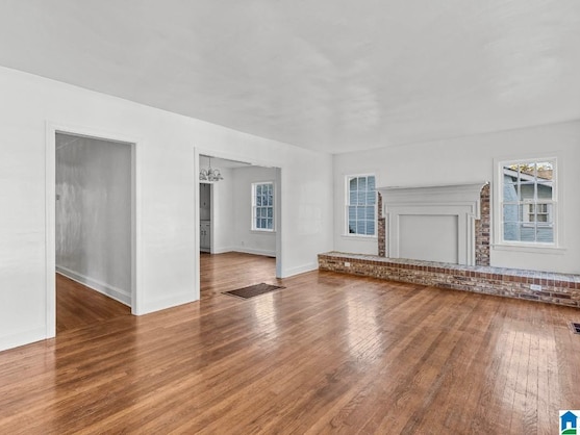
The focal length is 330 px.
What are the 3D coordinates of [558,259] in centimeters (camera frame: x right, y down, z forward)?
(415, 65, 509)

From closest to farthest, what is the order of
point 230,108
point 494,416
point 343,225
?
point 494,416, point 230,108, point 343,225

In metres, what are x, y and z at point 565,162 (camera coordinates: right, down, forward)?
(4.18, -0.83, 5.00)

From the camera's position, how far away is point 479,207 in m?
5.72

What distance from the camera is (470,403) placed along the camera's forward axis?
220 centimetres

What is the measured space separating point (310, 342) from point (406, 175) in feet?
14.8

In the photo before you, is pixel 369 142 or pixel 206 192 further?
pixel 206 192

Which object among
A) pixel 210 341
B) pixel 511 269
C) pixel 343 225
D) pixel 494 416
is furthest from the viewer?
pixel 343 225

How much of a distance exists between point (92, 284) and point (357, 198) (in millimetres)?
5417

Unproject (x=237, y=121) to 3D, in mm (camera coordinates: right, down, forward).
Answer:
(-758, -1402, 4810)

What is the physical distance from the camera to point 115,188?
4723 millimetres

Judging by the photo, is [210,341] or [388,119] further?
[388,119]

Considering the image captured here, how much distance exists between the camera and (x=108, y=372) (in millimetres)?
2627

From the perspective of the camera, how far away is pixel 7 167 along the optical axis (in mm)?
3061

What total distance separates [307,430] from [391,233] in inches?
208

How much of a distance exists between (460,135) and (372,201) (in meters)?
2.15

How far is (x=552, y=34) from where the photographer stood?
2487mm

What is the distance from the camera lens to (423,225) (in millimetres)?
6371

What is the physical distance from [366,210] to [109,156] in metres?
5.05

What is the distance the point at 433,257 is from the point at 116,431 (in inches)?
226

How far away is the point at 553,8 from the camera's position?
2.16 m

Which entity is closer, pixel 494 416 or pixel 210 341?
pixel 494 416

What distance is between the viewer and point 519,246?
5400 mm
